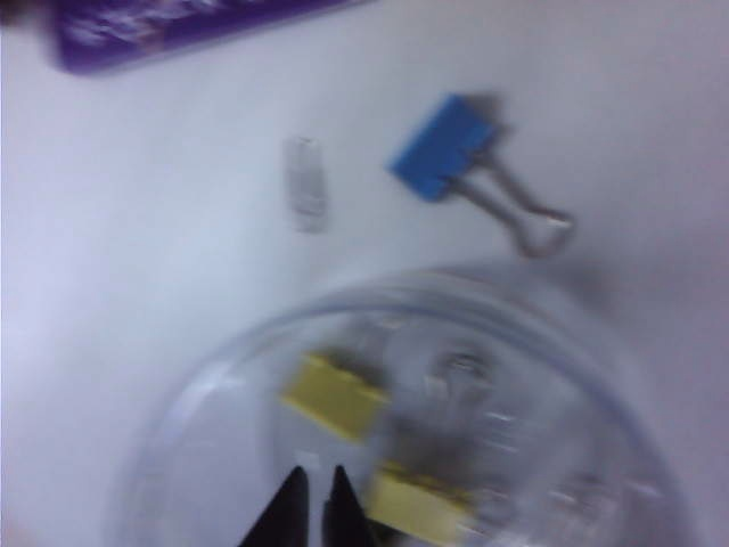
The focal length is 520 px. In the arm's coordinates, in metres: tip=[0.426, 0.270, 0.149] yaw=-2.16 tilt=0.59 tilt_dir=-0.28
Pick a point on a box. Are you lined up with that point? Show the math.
Box: pixel (399, 411)
Spot straight below the gripper: (379, 405)
Offset right in the image ~ 0.005 m
Offset up in the image ~ -0.002 m
Image right, in the arm's axes = (cos(yaw), sin(yaw)) = (cos(-2.16), sin(-2.16)) = (-0.556, -0.831)
Image up, in the arm's axes = (-sin(yaw), cos(yaw)) = (0.831, -0.556)
Move = offset right * image right + offset up * image up = 0.005 * (-0.556, -0.831) + (-0.002) * (0.831, -0.556) = (-0.004, -0.003) m
Goal = tip + move = (0.426, 0.270) + (-0.004, -0.003) = (0.422, 0.267) m
Distance to move = sqrt((-0.004)**2 + (-0.003)**2) = 0.005 m
Lined up (within 0.02 m)? 0.005 < 0.02, so yes
